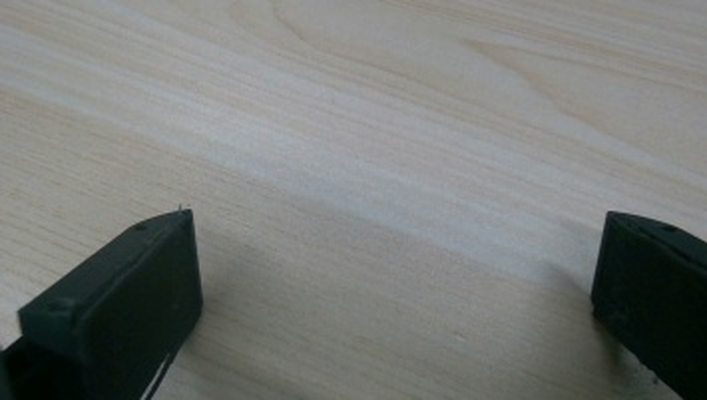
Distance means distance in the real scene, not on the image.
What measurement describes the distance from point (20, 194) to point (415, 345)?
0.352 ft

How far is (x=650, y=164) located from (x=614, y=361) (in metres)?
0.055

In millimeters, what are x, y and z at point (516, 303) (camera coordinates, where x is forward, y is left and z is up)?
(98, -37, -24)

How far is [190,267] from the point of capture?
0.260 ft

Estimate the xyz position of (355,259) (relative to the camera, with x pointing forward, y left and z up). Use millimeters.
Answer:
(103, -1, -14)

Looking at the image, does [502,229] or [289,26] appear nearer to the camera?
[502,229]

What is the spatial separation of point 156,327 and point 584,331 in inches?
3.42

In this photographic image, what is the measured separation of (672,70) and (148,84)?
159 mm

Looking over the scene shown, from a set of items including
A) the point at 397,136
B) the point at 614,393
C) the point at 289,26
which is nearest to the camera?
the point at 614,393

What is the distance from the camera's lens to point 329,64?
13.3 cm

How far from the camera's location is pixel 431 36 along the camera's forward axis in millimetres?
138

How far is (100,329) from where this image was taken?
0.178 feet

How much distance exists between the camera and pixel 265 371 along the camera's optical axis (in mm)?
92

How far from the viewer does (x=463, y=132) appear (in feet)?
0.394

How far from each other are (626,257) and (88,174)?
127 millimetres

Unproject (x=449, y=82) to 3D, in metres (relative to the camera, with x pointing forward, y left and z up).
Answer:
(0.129, -0.029, 0.035)

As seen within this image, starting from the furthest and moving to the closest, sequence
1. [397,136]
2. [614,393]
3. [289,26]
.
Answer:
[289,26] > [397,136] > [614,393]

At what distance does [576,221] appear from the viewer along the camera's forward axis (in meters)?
0.107

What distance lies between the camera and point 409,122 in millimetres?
122

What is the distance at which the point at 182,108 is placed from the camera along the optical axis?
0.411 feet

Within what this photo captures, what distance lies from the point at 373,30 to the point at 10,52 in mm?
115

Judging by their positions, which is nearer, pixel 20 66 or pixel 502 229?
pixel 502 229

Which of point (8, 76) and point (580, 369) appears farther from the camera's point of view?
point (8, 76)
